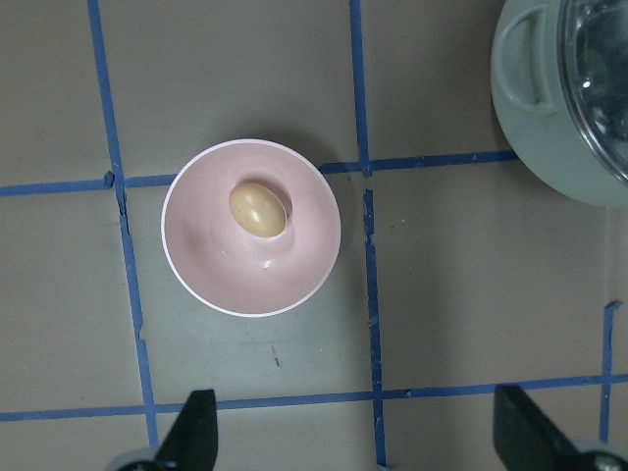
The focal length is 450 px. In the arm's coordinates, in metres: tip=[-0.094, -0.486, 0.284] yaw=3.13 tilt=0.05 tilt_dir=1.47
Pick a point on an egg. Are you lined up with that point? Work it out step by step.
Egg: at (258, 210)
Going straight down, the gripper lands at: (332, 261)
Gap right in the picture ≈ -0.064 m
Gap up in the picture ≈ 0.042 m
Picture right, in the arm's axes = (cos(yaw), sin(yaw)) = (cos(3.13), sin(3.13)) = (-1.000, 0.012)
Picture up, in the arm's axes = (-sin(yaw), cos(yaw)) = (-0.012, -1.000)
Move = gap right × picture right + gap up × picture up = -0.064 × (-1.000, 0.012) + 0.042 × (-0.012, -1.000) = (0.063, -0.043) m
Goal = tip + move = (-0.094, -0.486) + (0.063, -0.043) = (-0.031, -0.529) m
Distance to move = √(0.063² + (-0.043)²) = 0.076 m
Lined up (within 0.02 m)? 0.076 ≥ 0.02, so no
